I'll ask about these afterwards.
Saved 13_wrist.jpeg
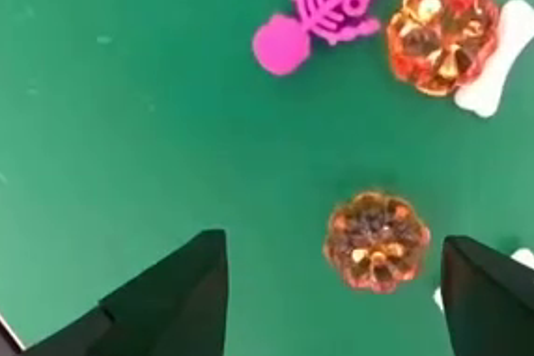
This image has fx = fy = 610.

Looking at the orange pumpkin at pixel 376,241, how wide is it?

0.020 meters.

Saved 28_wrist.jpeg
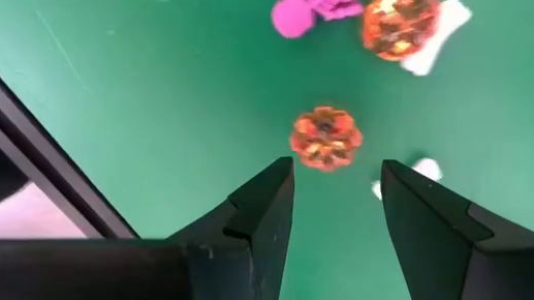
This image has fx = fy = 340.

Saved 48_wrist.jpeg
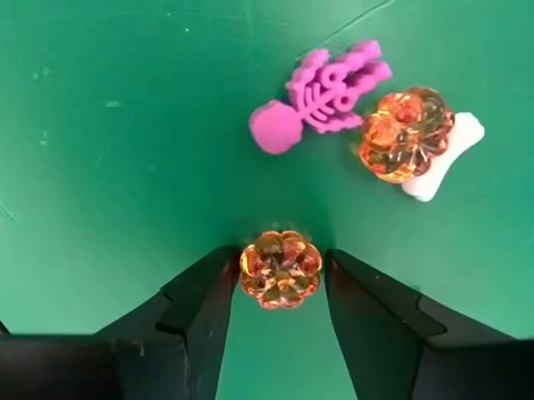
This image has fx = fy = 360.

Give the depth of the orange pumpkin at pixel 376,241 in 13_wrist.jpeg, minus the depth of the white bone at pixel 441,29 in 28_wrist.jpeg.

0.025 meters.

